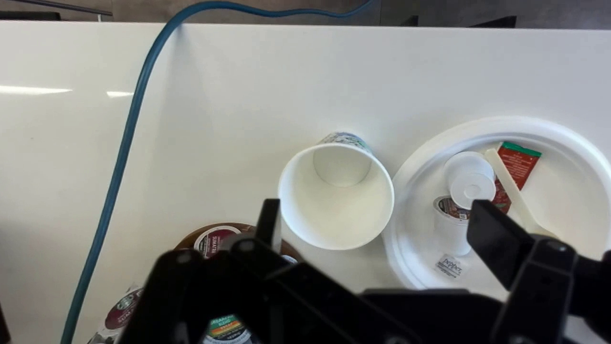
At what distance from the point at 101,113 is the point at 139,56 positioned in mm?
84

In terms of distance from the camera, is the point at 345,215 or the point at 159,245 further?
the point at 159,245

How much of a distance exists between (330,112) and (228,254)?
0.265m

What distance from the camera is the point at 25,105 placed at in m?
0.409

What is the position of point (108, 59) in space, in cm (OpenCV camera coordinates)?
(-21.4, -12.3, 37.7)

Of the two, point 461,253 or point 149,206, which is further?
point 149,206

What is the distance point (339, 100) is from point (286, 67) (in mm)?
63

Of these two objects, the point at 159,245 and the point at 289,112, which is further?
the point at 159,245

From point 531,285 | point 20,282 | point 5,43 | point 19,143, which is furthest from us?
point 20,282

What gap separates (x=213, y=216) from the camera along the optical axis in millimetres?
420

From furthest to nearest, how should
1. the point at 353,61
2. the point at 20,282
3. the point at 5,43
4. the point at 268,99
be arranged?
the point at 20,282 > the point at 5,43 > the point at 268,99 > the point at 353,61

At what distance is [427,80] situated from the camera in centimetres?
33.5

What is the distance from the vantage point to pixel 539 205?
35.4cm

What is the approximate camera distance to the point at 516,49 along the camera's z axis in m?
0.316

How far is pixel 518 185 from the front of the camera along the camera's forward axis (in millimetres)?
345

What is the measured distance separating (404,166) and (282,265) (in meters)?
0.277

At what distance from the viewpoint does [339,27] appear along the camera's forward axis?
33.3cm

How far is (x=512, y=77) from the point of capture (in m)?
0.324

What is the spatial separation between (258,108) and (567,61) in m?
0.290

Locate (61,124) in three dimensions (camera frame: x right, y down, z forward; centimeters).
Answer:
(-28.9, -5.7, 41.1)

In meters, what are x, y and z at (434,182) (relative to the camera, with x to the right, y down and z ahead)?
(0.131, 0.009, 0.363)

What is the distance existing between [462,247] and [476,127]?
118 millimetres

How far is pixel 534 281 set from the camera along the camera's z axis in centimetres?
9.1
